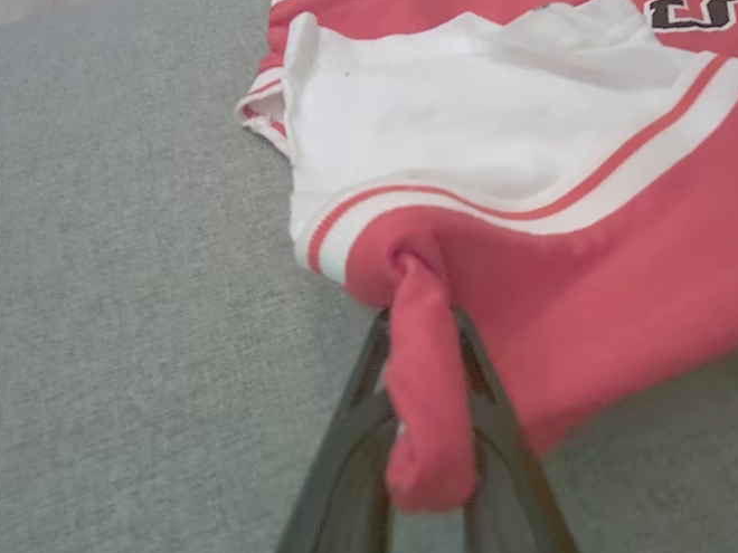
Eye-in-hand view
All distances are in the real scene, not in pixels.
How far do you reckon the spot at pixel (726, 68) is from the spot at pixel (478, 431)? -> Approximately 149 mm
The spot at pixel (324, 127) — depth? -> Approximately 168 mm
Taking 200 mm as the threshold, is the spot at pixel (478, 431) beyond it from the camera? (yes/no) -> No
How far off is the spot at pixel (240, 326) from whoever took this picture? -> Approximately 149 mm
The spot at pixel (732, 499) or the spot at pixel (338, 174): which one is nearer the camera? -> The spot at pixel (732, 499)
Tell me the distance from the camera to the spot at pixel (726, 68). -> Approximately 154 mm
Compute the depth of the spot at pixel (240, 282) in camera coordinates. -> Approximately 157 mm
